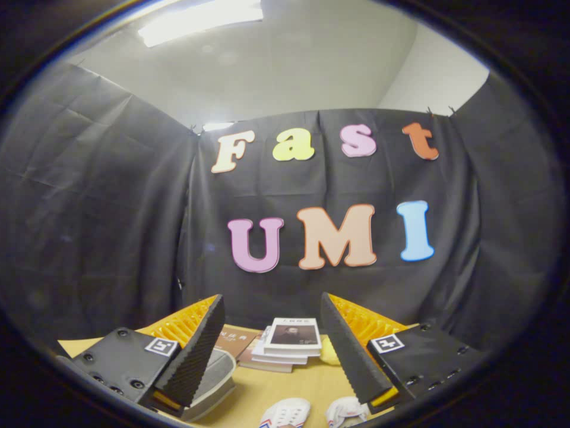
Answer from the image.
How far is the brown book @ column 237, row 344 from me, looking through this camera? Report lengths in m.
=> around 0.51m
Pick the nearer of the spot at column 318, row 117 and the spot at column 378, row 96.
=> the spot at column 318, row 117
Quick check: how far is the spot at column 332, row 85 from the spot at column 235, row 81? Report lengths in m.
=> around 1.09m
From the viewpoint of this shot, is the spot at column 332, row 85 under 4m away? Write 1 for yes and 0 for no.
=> 1
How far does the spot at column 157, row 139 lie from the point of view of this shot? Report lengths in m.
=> around 0.92m
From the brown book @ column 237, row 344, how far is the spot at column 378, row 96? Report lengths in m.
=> around 2.85m
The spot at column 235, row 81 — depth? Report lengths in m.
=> around 1.64m
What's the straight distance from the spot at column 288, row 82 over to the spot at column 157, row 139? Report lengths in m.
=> around 1.63m
